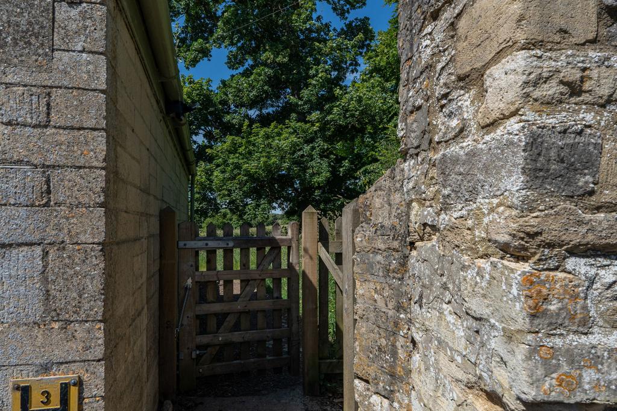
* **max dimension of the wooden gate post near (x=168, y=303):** 129 centimeters
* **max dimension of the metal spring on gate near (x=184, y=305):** 43 centimeters
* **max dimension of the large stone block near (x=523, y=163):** 45 centimeters
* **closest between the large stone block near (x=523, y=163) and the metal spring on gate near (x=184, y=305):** The large stone block
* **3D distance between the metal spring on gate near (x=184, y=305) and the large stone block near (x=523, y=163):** 275 centimeters
